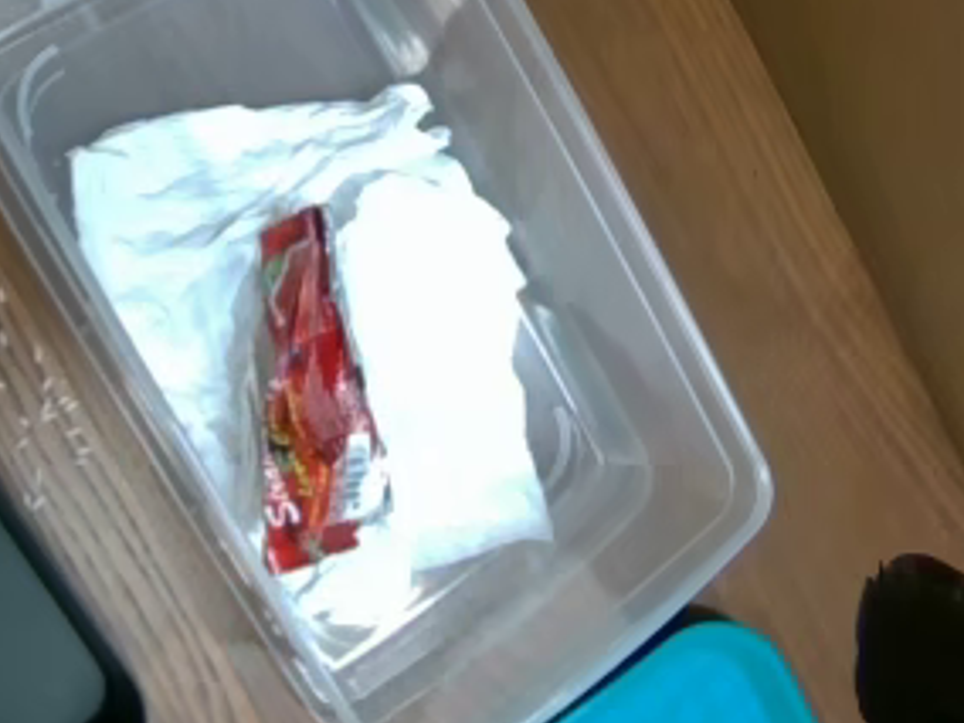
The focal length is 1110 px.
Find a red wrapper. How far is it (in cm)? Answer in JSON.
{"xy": [324, 466], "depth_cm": 41.0}
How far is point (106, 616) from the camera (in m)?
0.435
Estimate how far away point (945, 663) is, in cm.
8.3
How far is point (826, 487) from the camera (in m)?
0.552
